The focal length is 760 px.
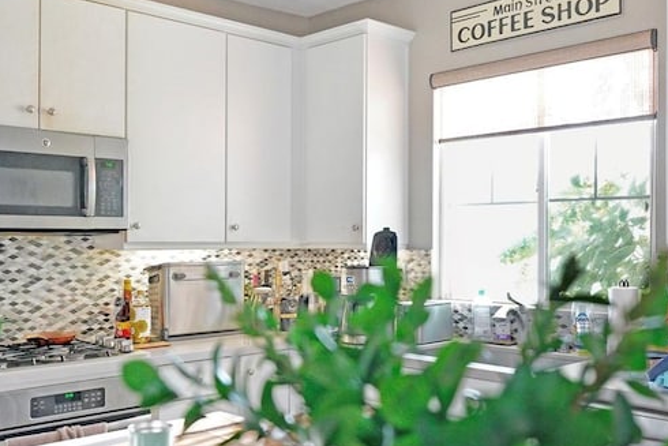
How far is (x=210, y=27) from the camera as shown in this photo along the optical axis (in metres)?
3.65

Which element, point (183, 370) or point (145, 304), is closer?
point (183, 370)

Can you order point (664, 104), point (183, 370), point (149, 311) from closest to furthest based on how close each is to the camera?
point (183, 370) → point (664, 104) → point (149, 311)

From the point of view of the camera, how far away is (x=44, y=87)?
3124 mm

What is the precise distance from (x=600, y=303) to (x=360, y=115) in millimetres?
3143

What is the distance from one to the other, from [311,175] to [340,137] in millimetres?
270

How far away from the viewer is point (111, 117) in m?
3.31

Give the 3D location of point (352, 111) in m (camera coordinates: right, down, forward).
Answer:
(0.09, -0.55, 3.71)

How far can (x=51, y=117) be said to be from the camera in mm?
3143

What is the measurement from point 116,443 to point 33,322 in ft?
6.00

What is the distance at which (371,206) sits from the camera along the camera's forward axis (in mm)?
3672

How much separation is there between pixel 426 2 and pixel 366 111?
67cm

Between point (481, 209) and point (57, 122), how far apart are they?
1949 millimetres

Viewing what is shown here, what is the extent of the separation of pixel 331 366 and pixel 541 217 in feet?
9.80

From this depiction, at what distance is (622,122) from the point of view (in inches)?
120

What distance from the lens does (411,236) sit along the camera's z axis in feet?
12.7

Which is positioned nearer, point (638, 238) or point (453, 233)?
point (638, 238)

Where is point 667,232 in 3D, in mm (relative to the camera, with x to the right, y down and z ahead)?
(1154, 33, 2571)

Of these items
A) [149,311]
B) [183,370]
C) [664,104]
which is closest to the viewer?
[183,370]

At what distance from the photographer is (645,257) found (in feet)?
9.85

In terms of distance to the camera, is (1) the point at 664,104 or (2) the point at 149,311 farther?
(2) the point at 149,311

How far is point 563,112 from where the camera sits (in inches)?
128

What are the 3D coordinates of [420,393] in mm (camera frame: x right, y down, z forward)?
(56, 109, 485)
